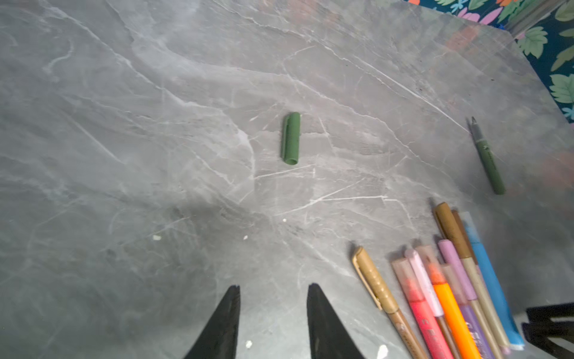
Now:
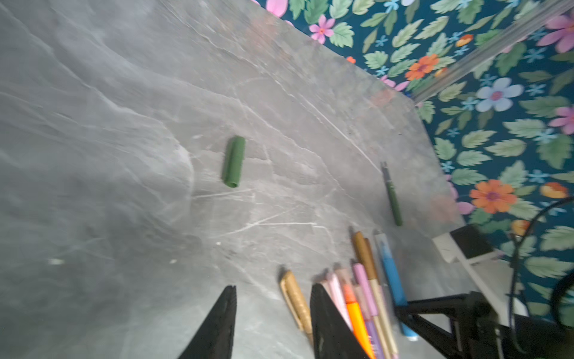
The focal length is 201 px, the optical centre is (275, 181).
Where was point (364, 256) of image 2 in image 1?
[453, 231]
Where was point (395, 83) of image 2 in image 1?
[481, 16]
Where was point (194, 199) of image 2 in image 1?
[257, 178]
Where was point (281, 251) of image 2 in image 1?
[349, 227]
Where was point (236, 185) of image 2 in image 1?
[295, 162]
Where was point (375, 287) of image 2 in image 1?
[470, 267]
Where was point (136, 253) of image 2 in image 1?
[214, 230]
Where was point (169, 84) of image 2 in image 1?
[222, 73]
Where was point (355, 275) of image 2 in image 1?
[442, 253]
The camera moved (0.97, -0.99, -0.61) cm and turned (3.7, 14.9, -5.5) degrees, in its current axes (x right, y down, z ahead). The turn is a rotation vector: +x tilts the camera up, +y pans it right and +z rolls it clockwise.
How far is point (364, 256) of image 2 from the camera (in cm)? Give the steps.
Same point in image 1: (453, 231)
Lens distortion: small
Without the rotation = (453, 231) rotated by (-3.7, -14.9, 5.5) degrees = (373, 248)
Parallax in x = 373 - 364 = 9 px, too small to triangulate
Estimated depth ≈ 27.1 cm
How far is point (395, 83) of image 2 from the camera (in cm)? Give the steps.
Same point in image 1: (481, 16)
Lens distortion: small, but non-square pixels can throw off triangulation
Estimated depth ≈ 66.9 cm
